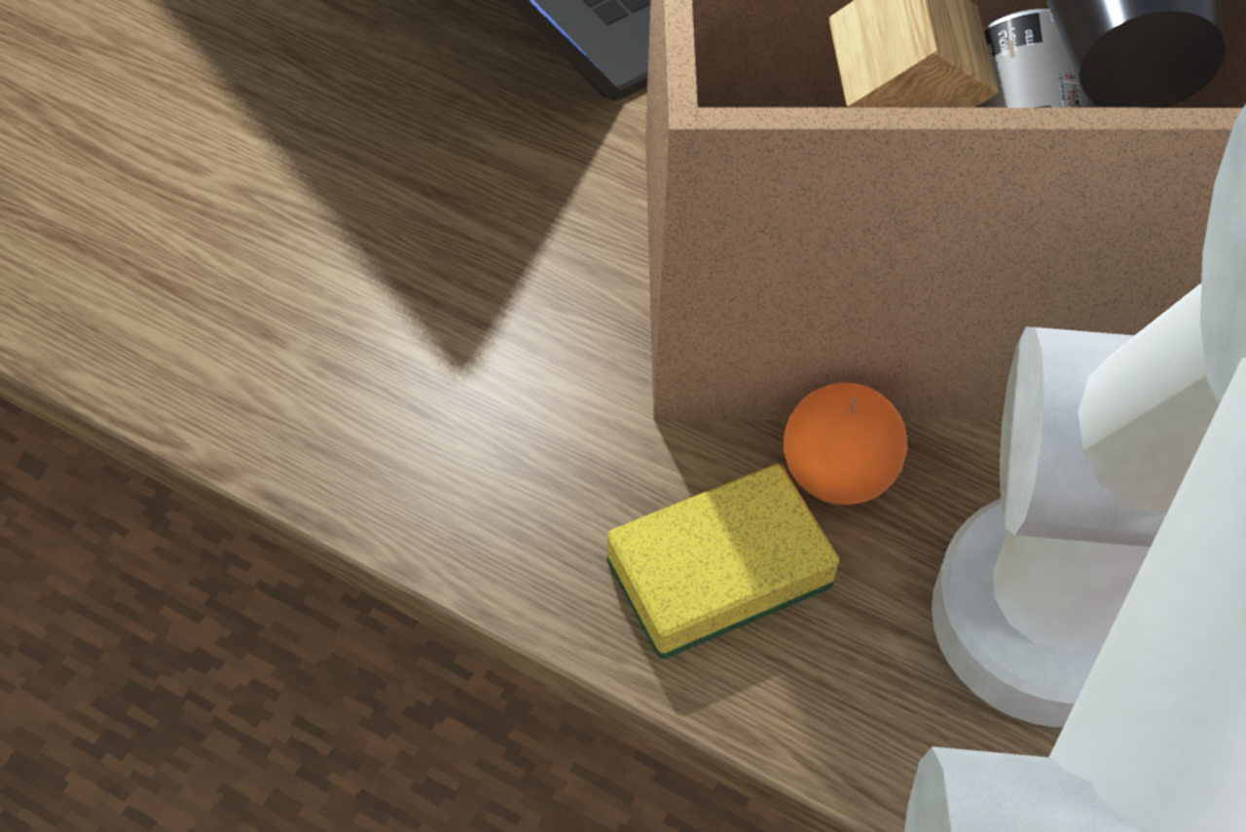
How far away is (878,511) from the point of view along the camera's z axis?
0.870m

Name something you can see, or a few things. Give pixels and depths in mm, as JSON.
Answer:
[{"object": "cube", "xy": [912, 54], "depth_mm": 802}]

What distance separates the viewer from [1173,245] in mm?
785

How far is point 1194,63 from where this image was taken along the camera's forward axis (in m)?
0.773

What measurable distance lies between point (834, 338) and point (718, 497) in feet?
0.317

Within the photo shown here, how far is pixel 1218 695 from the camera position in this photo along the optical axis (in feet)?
1.244

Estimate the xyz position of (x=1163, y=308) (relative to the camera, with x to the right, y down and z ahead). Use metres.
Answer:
(0.261, -0.052, 0.824)

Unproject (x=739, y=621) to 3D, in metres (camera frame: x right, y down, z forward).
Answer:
(0.056, 0.099, 0.825)

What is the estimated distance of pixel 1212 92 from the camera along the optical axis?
0.881m

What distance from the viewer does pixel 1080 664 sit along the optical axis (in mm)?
786

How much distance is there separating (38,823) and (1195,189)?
1.089 meters

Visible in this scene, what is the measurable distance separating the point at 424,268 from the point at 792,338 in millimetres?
229

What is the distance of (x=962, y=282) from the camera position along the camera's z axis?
805mm

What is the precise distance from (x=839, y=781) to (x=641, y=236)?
13.25 inches

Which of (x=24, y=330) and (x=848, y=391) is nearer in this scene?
(x=848, y=391)

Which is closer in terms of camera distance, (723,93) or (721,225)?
(721,225)

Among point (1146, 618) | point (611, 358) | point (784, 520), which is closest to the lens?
point (1146, 618)

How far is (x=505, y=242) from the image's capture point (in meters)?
0.965
